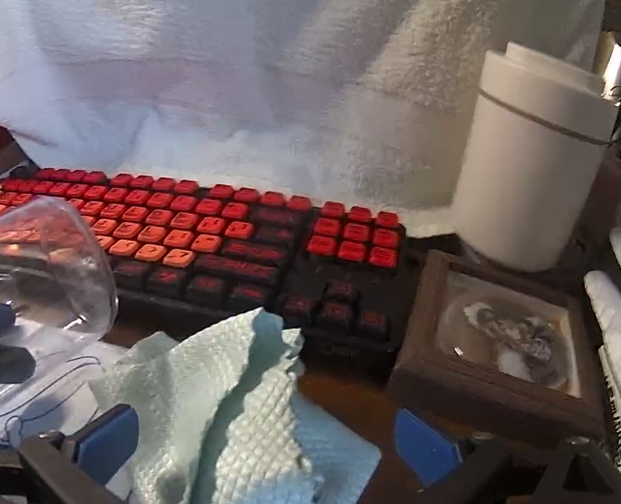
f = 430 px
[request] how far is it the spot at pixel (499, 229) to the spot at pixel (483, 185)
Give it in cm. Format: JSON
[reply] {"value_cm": 3.0}
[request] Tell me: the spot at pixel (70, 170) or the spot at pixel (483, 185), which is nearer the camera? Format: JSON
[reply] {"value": "spot at pixel (483, 185)"}
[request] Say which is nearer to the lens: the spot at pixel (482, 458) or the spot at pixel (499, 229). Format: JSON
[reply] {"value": "spot at pixel (482, 458)"}
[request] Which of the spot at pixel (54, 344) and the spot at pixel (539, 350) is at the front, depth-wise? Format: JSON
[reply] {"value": "spot at pixel (54, 344)"}
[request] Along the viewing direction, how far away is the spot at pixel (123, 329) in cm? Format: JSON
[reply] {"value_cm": 21.9}
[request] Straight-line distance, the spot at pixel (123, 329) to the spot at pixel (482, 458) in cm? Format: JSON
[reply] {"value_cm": 19.9}
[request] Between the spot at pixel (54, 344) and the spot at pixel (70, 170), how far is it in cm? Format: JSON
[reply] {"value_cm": 24.2}
